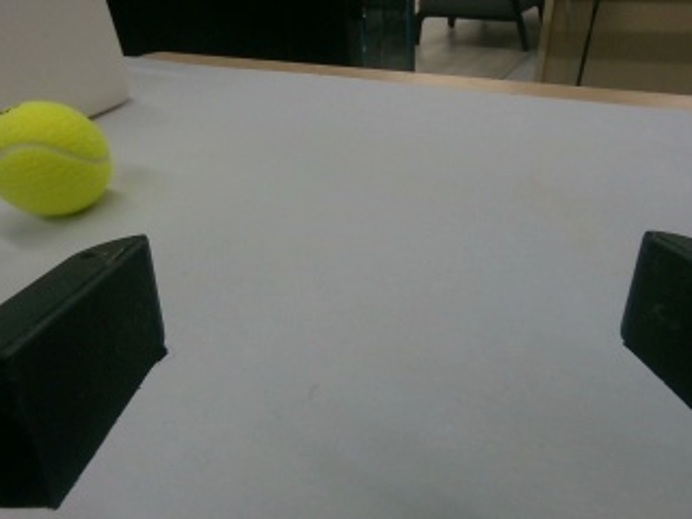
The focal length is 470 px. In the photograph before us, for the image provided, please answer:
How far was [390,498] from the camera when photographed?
13.5cm

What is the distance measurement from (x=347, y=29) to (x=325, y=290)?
147.4cm

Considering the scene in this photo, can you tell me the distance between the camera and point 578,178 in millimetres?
269

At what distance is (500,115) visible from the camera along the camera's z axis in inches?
14.19

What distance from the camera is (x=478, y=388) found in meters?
0.162

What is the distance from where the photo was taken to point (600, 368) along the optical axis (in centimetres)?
16.2

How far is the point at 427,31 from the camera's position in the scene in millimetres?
2907

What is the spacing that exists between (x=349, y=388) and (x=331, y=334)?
0.028m

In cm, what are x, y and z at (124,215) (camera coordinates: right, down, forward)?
(-13.5, -2.7, 29.0)

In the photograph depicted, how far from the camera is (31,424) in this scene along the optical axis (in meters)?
0.059

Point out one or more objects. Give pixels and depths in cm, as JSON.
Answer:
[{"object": "ball", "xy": [46, 158], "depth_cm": 25.8}]

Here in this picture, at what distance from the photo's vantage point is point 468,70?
222.0 centimetres

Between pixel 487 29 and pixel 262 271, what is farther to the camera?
pixel 487 29

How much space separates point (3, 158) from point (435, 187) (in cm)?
23.8

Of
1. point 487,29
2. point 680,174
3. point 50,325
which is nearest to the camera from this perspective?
point 50,325

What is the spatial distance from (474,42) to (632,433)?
9.510ft

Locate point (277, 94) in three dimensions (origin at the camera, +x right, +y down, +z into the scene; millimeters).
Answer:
(-66, -162, 462)

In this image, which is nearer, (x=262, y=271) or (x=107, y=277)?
(x=107, y=277)
